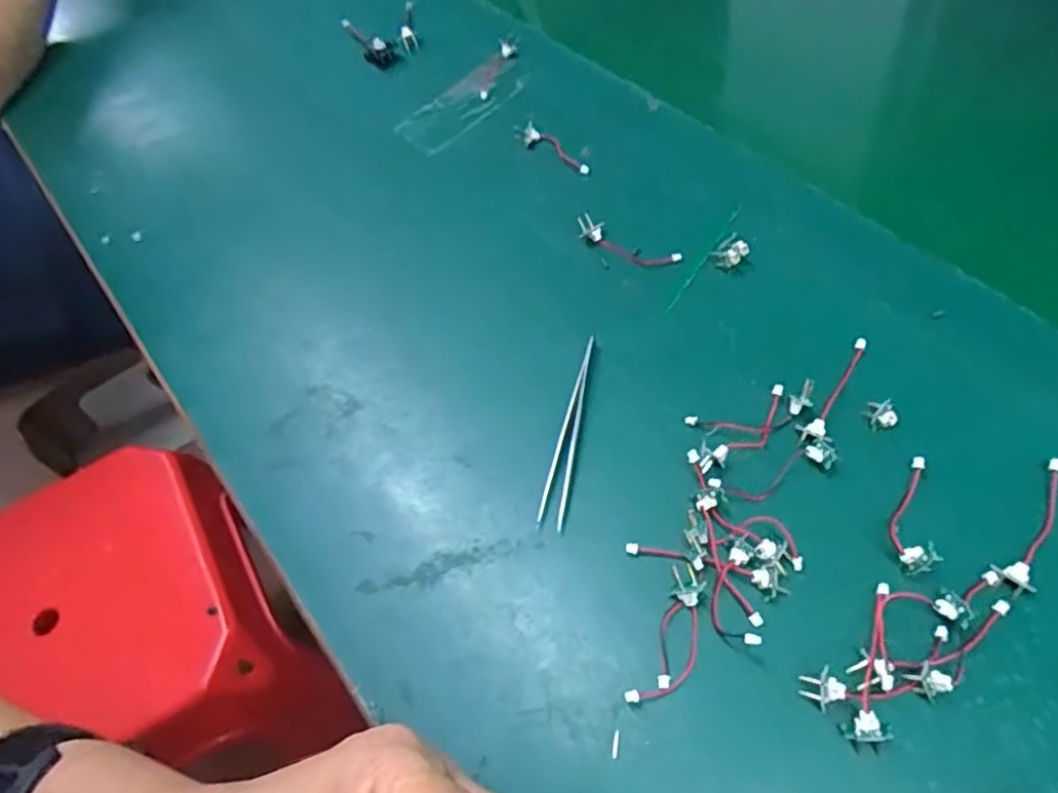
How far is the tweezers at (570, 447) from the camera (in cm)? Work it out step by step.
Edge pixels: (590, 335), (541, 528)
Physical span across the line of sight ~ 9.4 cm
Apparent span = sqrt((590 - 541)**2 + (528 - 335)**2) = 199 px
Focal length ~ 710 px
Depth = focal length * physical span / apparent span = 710 * 9.4 / 199 = 33.5 cm
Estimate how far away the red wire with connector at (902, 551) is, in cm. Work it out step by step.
Edge pixels: (912, 459), (924, 573)
Physical span across the line of sight ~ 4.7 cm
Apparent span = sqrt((924 - 912)**2 + (573 - 459)**2) = 115 px
Depth = focal length * physical span / apparent span = 710 * 4.7 / 115 = 29.0 cm
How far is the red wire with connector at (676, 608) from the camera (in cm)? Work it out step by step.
Edge pixels: (690, 563), (636, 707)
Physical span across the line of sight ~ 6.0 cm
Apparent span = sqrt((690 - 636)**2 + (707 - 563)**2) = 154 px
Depth = focal length * physical span / apparent span = 710 * 6.0 / 154 = 27.7 cm
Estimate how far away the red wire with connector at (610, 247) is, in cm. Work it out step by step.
Edge pixels: (577, 220), (682, 263)
Physical span across the line of sight ~ 6.1 cm
Apparent span = sqrt((682 - 577)**2 + (263 - 220)**2) = 113 px
Depth = focal length * physical span / apparent span = 710 * 6.1 / 113 = 38.3 cm
